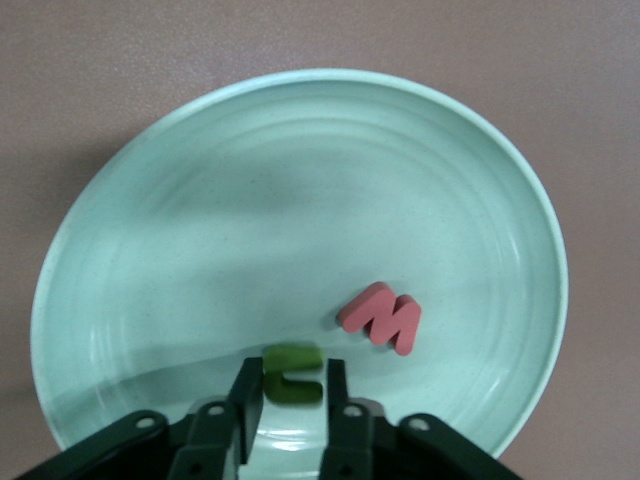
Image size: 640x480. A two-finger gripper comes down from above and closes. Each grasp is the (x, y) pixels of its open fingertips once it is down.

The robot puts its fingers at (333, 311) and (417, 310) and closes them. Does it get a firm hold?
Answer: No

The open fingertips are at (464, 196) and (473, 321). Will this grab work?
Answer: No

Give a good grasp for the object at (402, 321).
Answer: [[357, 358], [411, 267]]

